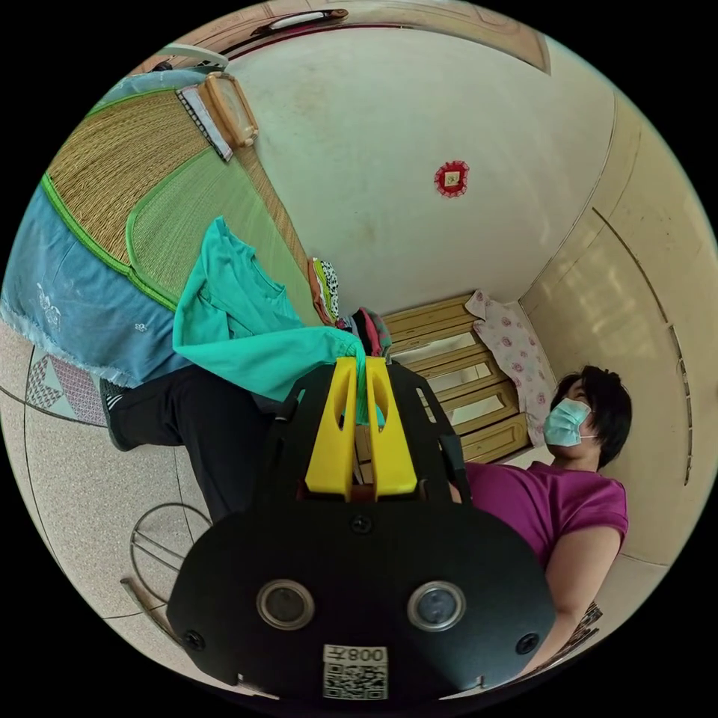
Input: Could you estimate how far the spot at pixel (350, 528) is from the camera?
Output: 4.6 centimetres.
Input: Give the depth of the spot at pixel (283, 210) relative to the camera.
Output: 105.5 centimetres.
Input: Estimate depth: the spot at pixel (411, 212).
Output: 129.7 centimetres.
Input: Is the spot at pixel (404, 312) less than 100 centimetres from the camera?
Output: No.
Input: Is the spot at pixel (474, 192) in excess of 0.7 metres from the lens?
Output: Yes.
